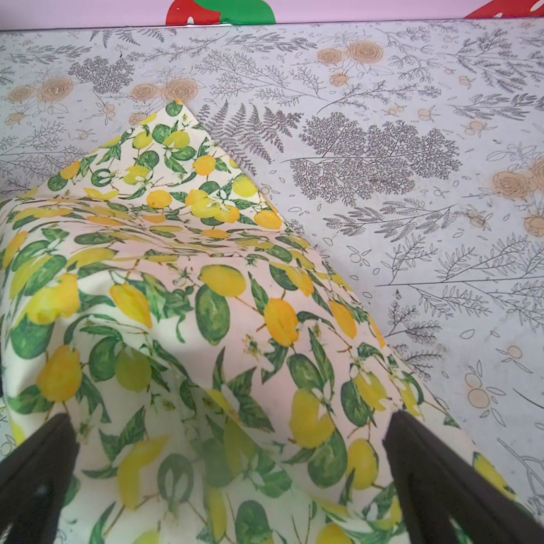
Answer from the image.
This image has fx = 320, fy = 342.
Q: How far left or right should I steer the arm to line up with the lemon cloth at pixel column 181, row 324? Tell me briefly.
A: Looks like 2.1 cm to the left.
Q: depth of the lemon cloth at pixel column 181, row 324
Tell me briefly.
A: 13.2 cm or so.
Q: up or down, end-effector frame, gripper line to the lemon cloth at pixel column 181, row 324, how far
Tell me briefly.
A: Just 0.4 cm up.
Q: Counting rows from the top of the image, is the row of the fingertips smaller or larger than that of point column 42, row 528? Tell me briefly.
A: The row number is smaller for the fingertips.
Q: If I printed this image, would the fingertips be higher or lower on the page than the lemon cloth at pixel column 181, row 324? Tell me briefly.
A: In the image, the fingertips appear lower than the lemon cloth at pixel column 181, row 324.
